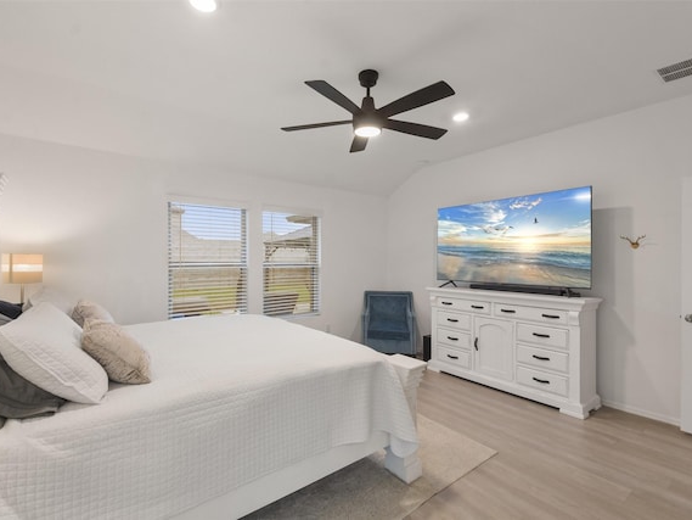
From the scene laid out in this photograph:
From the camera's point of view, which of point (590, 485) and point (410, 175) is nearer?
point (590, 485)

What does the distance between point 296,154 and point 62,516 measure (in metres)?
3.61

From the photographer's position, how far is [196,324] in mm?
2855

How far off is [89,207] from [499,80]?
3.81m

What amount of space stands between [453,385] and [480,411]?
2.02 feet

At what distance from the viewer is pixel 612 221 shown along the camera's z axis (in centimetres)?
326

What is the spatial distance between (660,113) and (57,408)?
15.0 feet

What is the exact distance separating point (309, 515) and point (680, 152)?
3914 millimetres

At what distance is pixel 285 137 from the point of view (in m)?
3.65

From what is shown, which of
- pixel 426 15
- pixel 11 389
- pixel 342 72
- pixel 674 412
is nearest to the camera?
pixel 11 389

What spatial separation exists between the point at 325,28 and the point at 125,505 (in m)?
2.55

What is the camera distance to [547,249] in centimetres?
338

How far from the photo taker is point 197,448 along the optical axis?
140 cm

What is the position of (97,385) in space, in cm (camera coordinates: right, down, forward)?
(-103, 52, 135)

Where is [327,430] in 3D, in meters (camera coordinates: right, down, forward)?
(-0.10, 0.92, 1.80)

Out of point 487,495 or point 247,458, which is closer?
point 247,458

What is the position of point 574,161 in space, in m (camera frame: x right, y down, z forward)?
(2.31, -1.00, 3.48)

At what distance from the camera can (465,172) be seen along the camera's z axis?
439 centimetres

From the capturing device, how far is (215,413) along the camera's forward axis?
146 centimetres

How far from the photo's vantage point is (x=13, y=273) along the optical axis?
2580mm

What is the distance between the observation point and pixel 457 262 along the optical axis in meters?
4.17

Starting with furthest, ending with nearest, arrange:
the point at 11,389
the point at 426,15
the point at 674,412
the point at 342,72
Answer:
the point at 674,412 > the point at 342,72 > the point at 426,15 > the point at 11,389

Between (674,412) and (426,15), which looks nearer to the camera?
(426,15)
